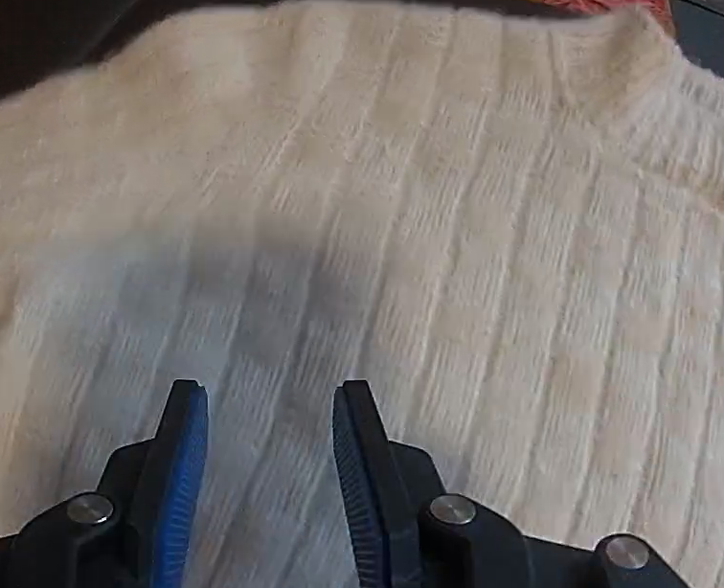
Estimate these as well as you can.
For this image, determine the depth of point (0, 449). Answer in m. -> 0.143 meters
Assess if point (520, 394) is at a larger distance from the camera than point (450, 578). -> yes
Camera distance of point (192, 102) (m)? -> 0.204 meters
